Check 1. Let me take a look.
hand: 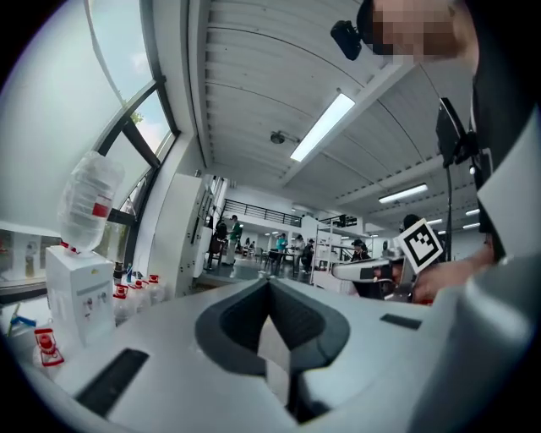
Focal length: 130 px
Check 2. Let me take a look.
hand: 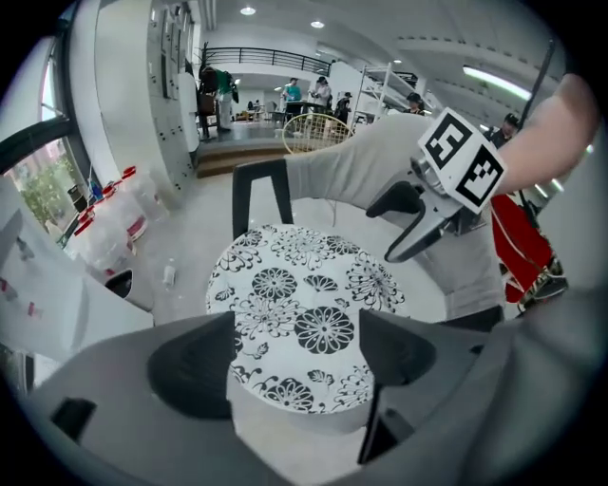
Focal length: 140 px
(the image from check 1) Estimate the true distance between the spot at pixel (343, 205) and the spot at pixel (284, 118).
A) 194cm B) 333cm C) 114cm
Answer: B
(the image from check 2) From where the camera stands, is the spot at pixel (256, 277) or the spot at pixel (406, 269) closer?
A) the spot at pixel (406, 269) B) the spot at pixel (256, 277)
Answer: B
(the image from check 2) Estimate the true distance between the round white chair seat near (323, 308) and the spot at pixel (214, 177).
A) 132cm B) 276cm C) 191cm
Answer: C
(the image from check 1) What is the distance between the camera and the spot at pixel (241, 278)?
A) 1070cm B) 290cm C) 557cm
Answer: B
